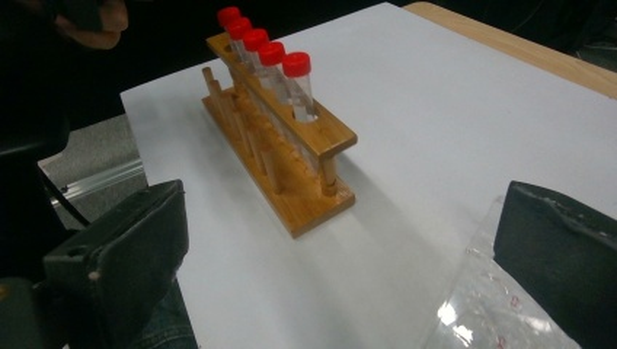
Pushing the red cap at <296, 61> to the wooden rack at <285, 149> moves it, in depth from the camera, farther
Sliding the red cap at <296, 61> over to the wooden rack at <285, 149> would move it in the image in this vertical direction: down.
